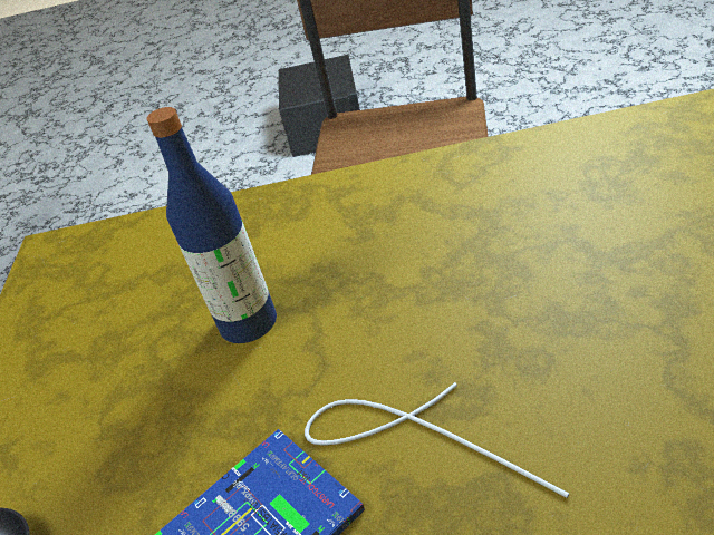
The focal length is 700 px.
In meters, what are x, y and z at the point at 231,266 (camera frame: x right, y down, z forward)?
(-0.142, -0.001, 0.793)

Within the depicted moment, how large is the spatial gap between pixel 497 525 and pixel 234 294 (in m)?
0.382

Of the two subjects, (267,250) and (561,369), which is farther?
(267,250)

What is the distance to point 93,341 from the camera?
92.4 centimetres

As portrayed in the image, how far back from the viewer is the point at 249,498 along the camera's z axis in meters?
0.690

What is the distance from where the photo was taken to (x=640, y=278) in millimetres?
827

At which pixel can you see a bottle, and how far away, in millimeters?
(212, 237), 761 millimeters

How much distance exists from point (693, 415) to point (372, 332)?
35.3cm

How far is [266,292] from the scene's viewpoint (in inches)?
33.83

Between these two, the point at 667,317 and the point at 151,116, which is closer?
the point at 151,116

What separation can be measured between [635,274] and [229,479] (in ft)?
1.698

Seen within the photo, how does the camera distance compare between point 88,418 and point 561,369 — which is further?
point 88,418

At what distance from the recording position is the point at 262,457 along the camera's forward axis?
723 mm

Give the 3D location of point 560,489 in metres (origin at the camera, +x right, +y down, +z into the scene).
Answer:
(0.187, 0.204, 0.645)

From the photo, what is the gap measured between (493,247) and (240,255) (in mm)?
331

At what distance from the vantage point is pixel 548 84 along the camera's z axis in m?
2.745

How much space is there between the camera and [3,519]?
2.370 ft

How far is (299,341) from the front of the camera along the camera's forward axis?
85.4cm
